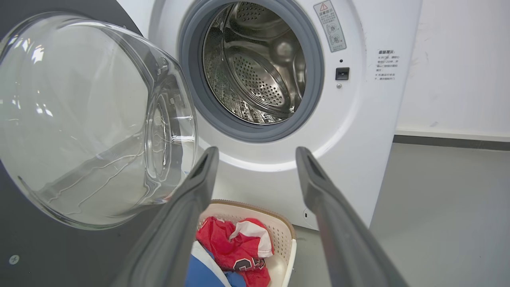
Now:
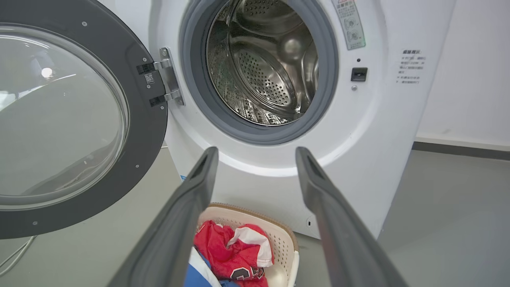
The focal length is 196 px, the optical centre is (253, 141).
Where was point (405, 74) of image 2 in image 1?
[381, 71]
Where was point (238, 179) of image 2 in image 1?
[237, 176]
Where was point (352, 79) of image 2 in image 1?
[336, 78]
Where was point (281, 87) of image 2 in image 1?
[275, 88]
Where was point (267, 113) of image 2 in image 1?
[262, 113]
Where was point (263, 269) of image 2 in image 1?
[263, 260]
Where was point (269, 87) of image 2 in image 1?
[263, 89]
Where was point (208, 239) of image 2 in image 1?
[211, 234]
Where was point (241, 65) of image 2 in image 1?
[236, 68]
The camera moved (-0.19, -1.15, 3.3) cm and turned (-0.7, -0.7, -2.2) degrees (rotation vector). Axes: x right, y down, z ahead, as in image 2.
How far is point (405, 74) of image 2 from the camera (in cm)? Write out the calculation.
In image 1: (381, 71)
Lens distortion: small
Without the rotation = (381, 71) rotated by (0.7, 0.7, 2.2) degrees = (388, 73)
Parallax in x = 388 - 405 = -17 px
Pixels from centre = 388 - 253 = 135 px
Depth = (focal length * move right - pixels from centre * move ahead) / parallax = (196 * (-0.19) - 135 * 3.3) / (-17) = (-37.24 - 445.5) / (-17) = -482.74 / (-17) = 28.4 cm
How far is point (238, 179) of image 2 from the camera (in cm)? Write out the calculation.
In image 1: (237, 176)
Lens distortion: small
Without the rotation = (237, 176) rotated by (0.7, 0.7, 2.2) degrees = (238, 173)
Parallax in y = 173 - 179 = -6 px, too small to triangulate
Depth ≈ 55.8 cm
